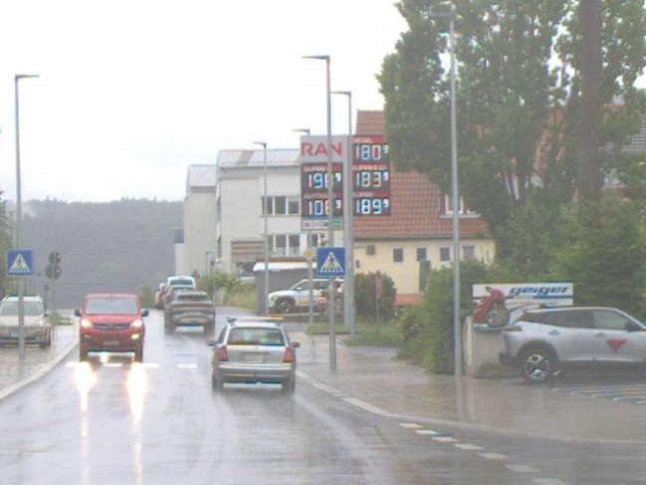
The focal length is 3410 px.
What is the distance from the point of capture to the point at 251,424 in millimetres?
68759

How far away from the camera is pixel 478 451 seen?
4235 cm

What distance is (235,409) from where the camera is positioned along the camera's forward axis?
6891cm

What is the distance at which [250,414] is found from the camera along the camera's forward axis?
68.8 metres

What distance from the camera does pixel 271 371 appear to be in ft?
225
